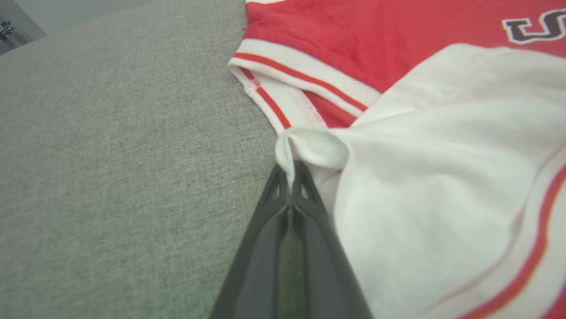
**Question:** Tell me the distance from the viewpoint to point (x=252, y=104).
A. 11.9 cm
B. 19.5 cm
**Answer:** A.

**Question:** Depth difference? point (x=47, y=149) vs. point (x=74, y=231). In centimetres, please.
**Answer:** 2.1 cm

**Question:** Which is nearer to us in this shot, point (x=50, y=134) or point (x=424, y=155)?
A. point (x=50, y=134)
B. point (x=424, y=155)
**Answer:** B.

**Question:** Depth estimate for point (x=465, y=280), please.
A. 31.3 cm
B. 19.4 cm
C. 12.0 cm
D. 7.5 cm
**Answer:** D.

**Question:** How far into the scene is point (x=307, y=173), counting from the camera?
A. 9.1 cm
B. 13.9 cm
**Answer:** A.

